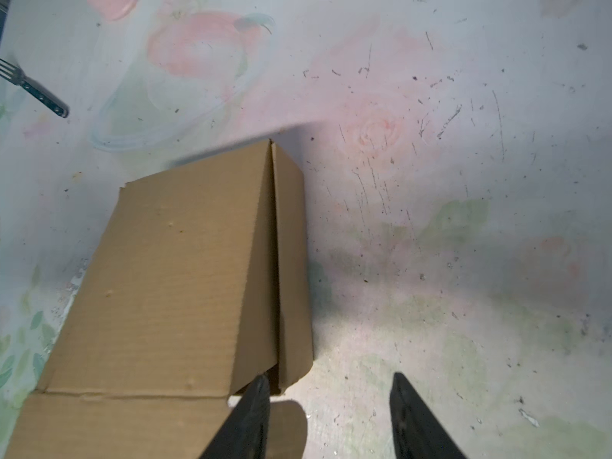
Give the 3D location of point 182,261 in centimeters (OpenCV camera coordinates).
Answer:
(-7.6, 1.9, 16.8)

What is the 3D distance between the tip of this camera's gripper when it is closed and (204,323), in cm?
7.5

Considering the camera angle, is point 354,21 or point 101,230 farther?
point 101,230

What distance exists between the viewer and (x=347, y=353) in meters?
0.195

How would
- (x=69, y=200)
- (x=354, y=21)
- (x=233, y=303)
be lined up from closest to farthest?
(x=233, y=303), (x=354, y=21), (x=69, y=200)

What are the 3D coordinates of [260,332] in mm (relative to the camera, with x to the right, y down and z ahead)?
(-24, 54, 144)

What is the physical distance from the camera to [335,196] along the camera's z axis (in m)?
0.220

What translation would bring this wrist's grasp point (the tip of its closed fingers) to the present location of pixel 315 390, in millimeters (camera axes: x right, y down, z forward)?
(2, 65, 108)

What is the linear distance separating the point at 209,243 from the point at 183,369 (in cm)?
6.7

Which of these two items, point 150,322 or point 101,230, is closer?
point 150,322

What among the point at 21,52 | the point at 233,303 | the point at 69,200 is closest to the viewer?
the point at 233,303

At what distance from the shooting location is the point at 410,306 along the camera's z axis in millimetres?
183

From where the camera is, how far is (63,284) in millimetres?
344

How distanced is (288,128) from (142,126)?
0.199 metres

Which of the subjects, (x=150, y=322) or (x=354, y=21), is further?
(x=354, y=21)

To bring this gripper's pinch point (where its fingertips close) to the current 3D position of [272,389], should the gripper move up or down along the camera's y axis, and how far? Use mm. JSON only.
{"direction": "down", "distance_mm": 34}

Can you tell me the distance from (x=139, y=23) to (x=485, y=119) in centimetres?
42.9

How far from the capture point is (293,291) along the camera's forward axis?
0.184 m

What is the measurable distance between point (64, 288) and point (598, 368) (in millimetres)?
515

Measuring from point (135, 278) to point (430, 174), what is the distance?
21.9 centimetres

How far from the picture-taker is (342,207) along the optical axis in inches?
8.51

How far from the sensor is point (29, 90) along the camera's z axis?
429mm

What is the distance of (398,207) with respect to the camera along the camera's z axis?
0.198 m

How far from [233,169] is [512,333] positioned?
21.5 centimetres

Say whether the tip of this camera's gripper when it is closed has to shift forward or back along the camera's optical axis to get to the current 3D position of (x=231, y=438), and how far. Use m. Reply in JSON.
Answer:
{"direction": "back", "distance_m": 0.026}

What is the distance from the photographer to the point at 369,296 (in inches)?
7.72

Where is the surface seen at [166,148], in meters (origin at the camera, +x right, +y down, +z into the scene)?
(-0.156, -0.085, 0.310)
